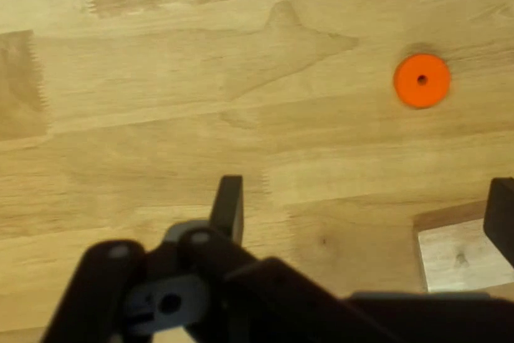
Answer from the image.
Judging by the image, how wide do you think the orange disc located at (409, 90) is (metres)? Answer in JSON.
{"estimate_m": 0.04}
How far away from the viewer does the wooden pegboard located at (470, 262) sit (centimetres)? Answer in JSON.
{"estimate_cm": 35}
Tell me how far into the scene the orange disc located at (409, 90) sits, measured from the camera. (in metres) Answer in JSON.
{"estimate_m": 0.33}
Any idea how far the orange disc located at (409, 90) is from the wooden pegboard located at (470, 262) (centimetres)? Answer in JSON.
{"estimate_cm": 14}
